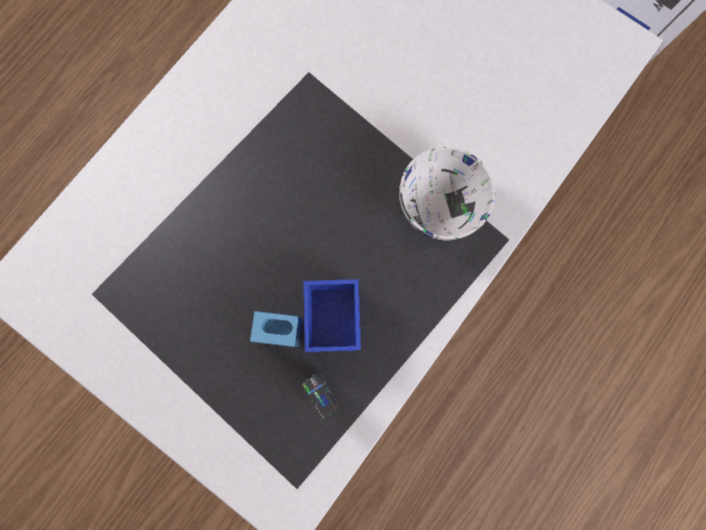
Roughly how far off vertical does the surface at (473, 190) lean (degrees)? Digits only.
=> 35
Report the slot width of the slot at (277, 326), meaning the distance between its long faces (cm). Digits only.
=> 2
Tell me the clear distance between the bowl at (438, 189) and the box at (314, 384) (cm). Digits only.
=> 24
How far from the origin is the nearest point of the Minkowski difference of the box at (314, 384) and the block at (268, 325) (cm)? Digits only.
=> 5
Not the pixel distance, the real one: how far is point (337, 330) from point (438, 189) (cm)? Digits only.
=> 27
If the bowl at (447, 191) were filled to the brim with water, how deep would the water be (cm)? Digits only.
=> 7
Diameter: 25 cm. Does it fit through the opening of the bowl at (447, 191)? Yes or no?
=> No.
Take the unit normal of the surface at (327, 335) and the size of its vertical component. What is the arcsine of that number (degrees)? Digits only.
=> 90
